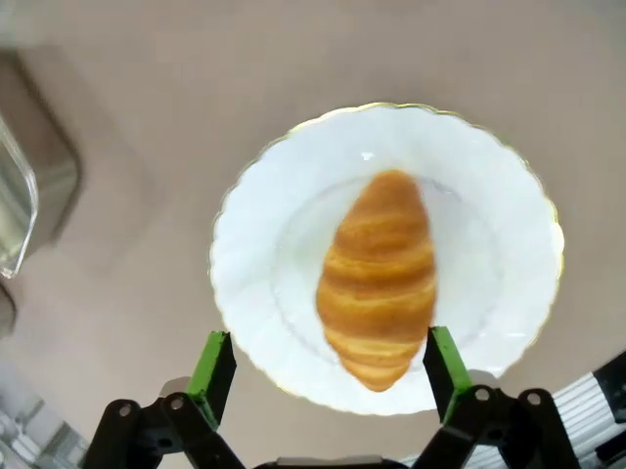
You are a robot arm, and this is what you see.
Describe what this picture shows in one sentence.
A golden-brown croissant sits on a white plate with a scalloped, gold-trimmed edge, with black and green gripper fingers at the bottom of the view and part of a metal container at the left.

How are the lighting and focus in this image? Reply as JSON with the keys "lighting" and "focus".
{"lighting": "bright", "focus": "slightly soft"}

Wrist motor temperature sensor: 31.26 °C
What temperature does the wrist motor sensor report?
31.26 °C

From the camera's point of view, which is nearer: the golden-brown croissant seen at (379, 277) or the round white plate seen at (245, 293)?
The golden-brown croissant is nearer.

